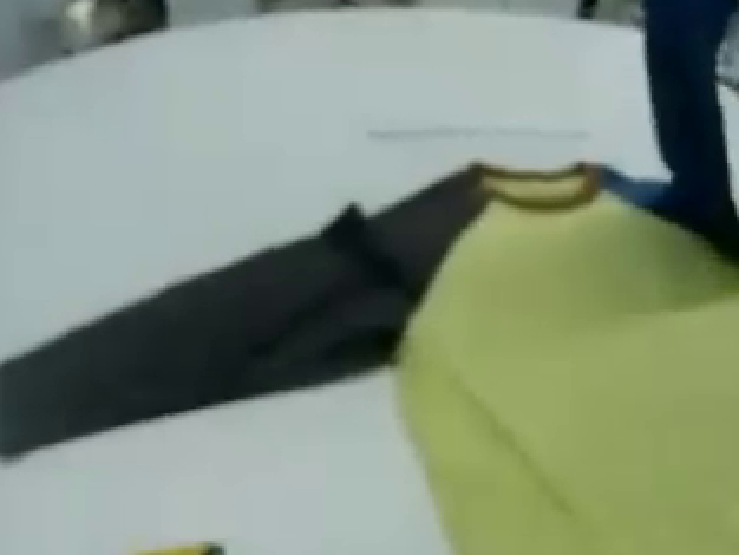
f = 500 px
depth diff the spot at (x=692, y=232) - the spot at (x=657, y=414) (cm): 13.4
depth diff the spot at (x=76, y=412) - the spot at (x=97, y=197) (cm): -18.3
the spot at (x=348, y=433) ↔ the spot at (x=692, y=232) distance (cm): 36.3
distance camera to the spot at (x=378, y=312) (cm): 33.0
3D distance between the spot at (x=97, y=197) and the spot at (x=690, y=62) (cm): 53.5
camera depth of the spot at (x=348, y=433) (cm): 27.3
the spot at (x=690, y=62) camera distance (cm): 26.6
